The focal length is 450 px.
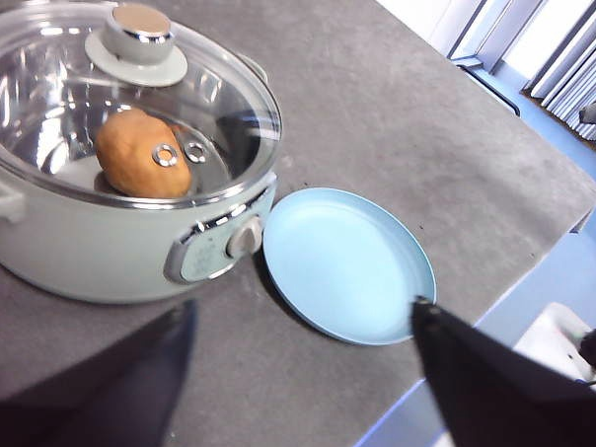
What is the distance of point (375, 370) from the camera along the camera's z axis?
427mm

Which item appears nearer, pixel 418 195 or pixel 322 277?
pixel 322 277

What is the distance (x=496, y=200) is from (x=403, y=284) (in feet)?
0.97

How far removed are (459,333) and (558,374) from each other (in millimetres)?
22

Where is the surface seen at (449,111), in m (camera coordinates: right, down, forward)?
(0.289, -0.215, 0.853)

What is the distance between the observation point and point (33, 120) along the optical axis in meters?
0.39

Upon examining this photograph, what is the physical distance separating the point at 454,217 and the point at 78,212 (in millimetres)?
500

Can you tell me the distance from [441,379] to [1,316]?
35.6 centimetres

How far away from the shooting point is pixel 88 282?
333 millimetres

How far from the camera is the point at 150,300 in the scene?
0.37 metres

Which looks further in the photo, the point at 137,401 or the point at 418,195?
the point at 418,195

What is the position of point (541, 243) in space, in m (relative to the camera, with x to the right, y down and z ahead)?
(0.362, 0.029, 0.665)

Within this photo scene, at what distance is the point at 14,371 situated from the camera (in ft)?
1.08

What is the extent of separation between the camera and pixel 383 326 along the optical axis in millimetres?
455

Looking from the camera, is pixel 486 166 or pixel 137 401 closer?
pixel 137 401

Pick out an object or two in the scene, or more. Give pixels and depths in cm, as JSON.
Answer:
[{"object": "matte orange-brown potato", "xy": [141, 155], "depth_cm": 35.6}]

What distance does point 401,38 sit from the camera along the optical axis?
1.01 meters

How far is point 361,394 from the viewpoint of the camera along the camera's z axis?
40.6 cm
